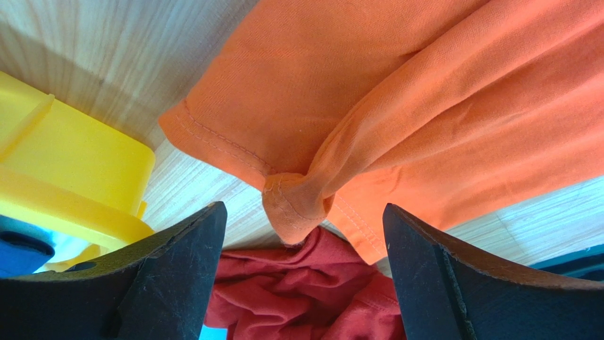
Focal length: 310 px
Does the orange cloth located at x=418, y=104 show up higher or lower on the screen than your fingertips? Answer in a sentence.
The orange cloth located at x=418, y=104 is higher in the picture.
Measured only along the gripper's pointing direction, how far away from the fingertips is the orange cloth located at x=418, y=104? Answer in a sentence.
The forward offset of the orange cloth from the gripper's fingertips along the gripper's axis is 2.7 cm.
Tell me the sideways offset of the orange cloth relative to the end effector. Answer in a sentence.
The TCP must translate sideways to align with the orange cloth, by 4.9 cm right.
